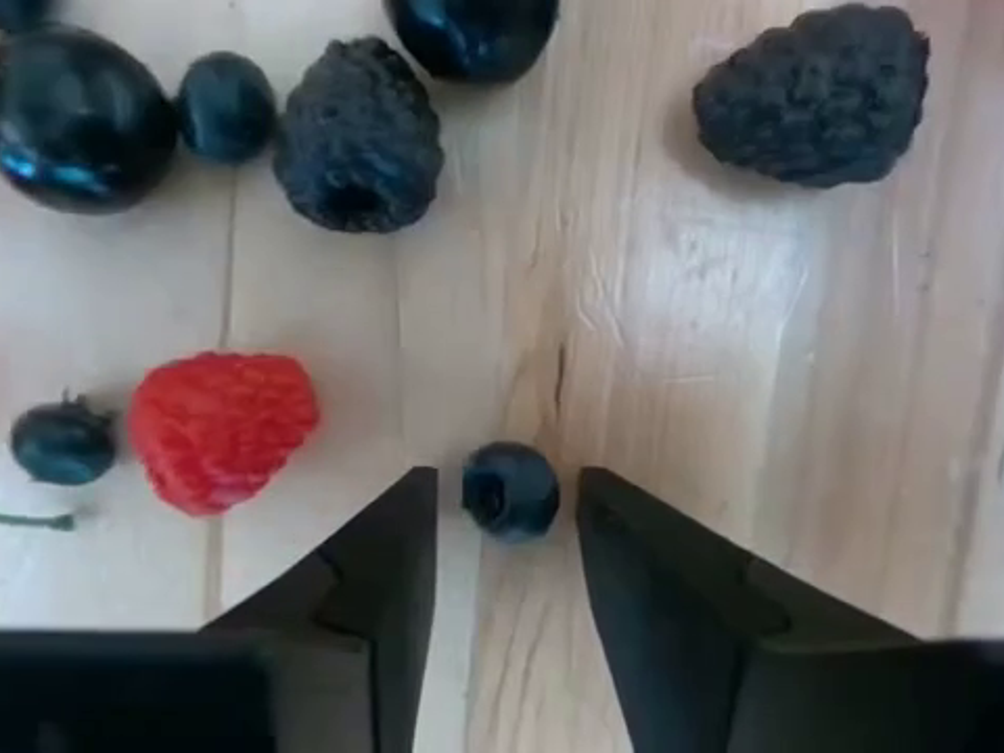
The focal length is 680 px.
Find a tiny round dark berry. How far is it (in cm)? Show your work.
Location: (511, 490)
Endpoints: (463, 490), (559, 490)
Apparent size = 559 − 463 = 96 px
Actual size ≈ 1.4 cm
Depth = focal length × actual size / apparent size = 680 × 1.4 / 96 = 9.9 cm
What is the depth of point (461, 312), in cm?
10.5
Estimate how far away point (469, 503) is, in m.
0.104
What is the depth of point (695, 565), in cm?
7.2
